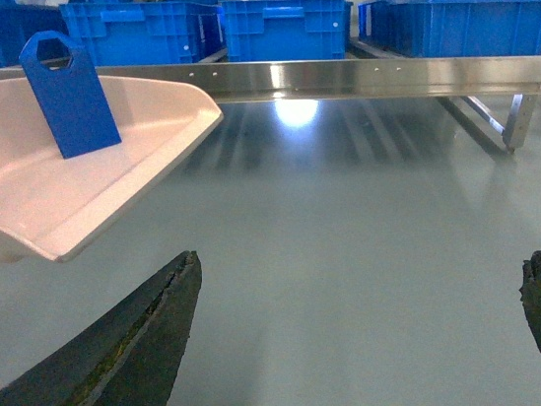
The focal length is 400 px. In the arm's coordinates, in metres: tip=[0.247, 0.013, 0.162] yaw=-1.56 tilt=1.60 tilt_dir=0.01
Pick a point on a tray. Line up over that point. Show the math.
Tray: at (173, 115)
Spot straight below the gripper: (349, 391)
Error right in the image: about -0.147 m
Error up in the image: about 0.260 m
Image right, in the arm's axes = (cos(yaw), sin(yaw)) = (cos(-1.56), sin(-1.56)) = (0.011, -1.000)
Image up, in the arm's axes = (-sin(yaw), cos(yaw)) = (1.000, 0.011)
Move = error right * image right + error up * image up = -0.147 * (0.011, -1.000) + 0.260 * (1.000, 0.011) = (0.258, 0.150) m
Goal = tip + move = (0.247, 0.013) + (0.258, 0.150) = (0.505, 0.163) m
Distance to move = sqrt(0.258^2 + 0.150^2) = 0.298 m
Already lined up (within 0.02 m)? 0.298 >= 0.02, so no
